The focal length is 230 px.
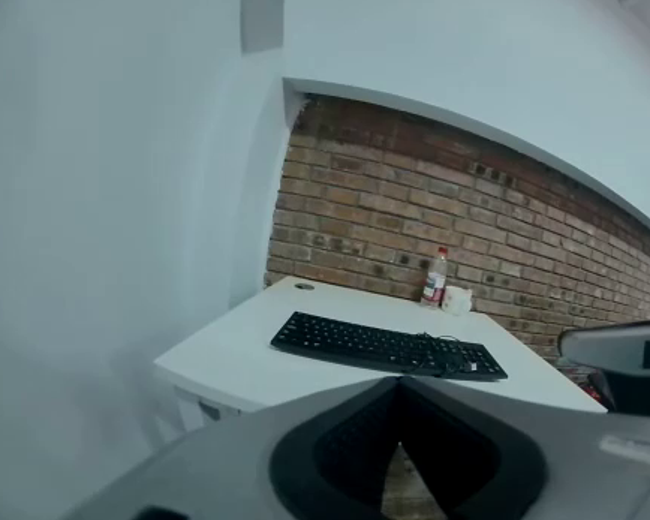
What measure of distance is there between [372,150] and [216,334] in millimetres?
728

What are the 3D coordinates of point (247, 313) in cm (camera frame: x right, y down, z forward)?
(-17.3, 11.6, 50.5)

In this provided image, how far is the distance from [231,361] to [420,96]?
81.4 centimetres

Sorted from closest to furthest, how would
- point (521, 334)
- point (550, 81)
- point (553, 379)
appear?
point (553, 379), point (550, 81), point (521, 334)

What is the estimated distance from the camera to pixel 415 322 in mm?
583

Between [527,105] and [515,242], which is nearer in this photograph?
[527,105]

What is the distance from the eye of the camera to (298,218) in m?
0.836

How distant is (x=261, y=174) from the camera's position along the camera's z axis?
73.1cm

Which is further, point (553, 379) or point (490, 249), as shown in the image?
point (490, 249)

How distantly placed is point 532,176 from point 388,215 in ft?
2.083

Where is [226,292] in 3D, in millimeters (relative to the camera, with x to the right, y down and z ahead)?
(-300, 96, 697)

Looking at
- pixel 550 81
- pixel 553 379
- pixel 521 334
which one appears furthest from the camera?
pixel 521 334

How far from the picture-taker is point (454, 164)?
0.707 m

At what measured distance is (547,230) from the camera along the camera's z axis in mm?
647

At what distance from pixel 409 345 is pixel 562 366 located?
1133 mm

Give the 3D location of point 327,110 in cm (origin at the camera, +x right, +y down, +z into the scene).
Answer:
(-1.7, -55.2, 77.5)

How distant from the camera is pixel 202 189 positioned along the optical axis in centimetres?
66.5

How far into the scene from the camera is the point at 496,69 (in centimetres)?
48.3

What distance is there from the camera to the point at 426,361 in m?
0.347

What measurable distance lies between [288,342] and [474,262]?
28.51 inches

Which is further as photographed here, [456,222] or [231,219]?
[456,222]

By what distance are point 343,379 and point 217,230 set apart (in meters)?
0.560

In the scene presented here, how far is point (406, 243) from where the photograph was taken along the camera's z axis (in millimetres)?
773
